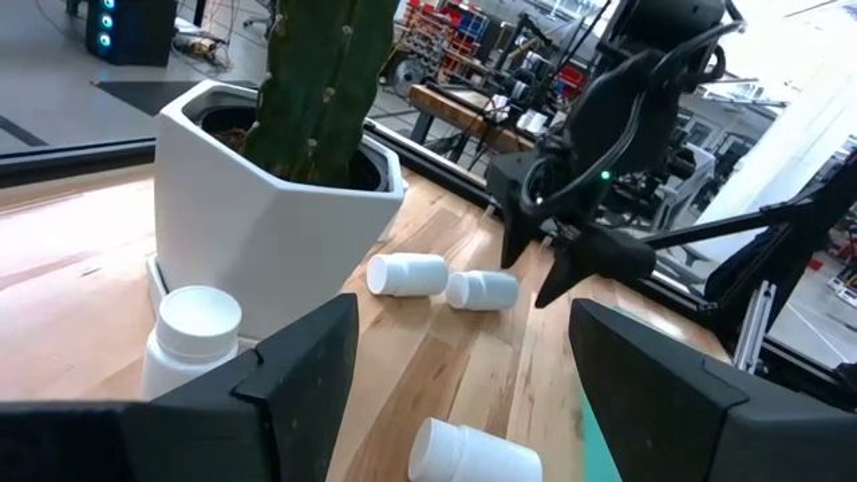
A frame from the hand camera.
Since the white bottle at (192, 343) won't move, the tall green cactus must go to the left in the image to meet it.
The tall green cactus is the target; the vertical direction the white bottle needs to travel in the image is up.
